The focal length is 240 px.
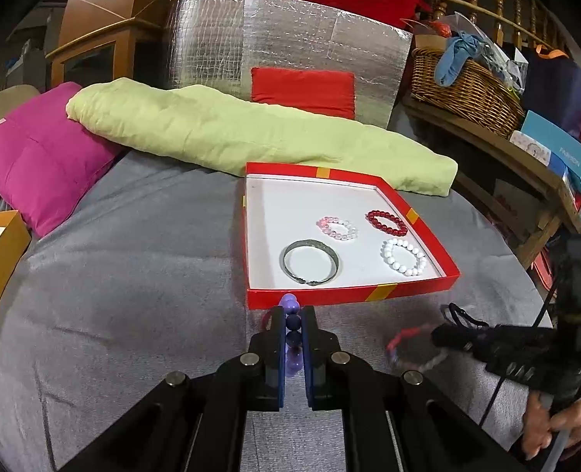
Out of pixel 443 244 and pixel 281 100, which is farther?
pixel 281 100

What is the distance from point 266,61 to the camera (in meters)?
0.764

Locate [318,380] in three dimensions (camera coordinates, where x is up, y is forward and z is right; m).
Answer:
(-0.049, 0.069, 0.010)

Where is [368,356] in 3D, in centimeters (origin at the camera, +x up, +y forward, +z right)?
(-10.7, 18.4, 7.0)

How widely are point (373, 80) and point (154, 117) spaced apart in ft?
2.961

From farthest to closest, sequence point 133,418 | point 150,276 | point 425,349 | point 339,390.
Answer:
point 150,276
point 425,349
point 339,390
point 133,418

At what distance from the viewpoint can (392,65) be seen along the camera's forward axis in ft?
2.474

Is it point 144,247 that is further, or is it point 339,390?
point 144,247

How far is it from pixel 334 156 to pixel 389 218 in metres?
0.171

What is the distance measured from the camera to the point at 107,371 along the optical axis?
12.8 cm

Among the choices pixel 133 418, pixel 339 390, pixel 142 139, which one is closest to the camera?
pixel 133 418

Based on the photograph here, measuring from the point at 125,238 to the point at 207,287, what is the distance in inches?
5.37

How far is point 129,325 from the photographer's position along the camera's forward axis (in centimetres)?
16.8

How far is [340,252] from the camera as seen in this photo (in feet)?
0.935

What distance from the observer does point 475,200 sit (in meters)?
0.750

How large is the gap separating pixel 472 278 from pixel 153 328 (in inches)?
17.14

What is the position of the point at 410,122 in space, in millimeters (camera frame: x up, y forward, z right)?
(576, 983, 597)

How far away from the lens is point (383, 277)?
0.262 metres

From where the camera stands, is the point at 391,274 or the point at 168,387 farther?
the point at 391,274

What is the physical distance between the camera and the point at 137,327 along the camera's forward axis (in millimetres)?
168

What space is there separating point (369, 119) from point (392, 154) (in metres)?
0.575

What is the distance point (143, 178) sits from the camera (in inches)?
13.96

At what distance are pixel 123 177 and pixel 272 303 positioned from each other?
0.361 meters
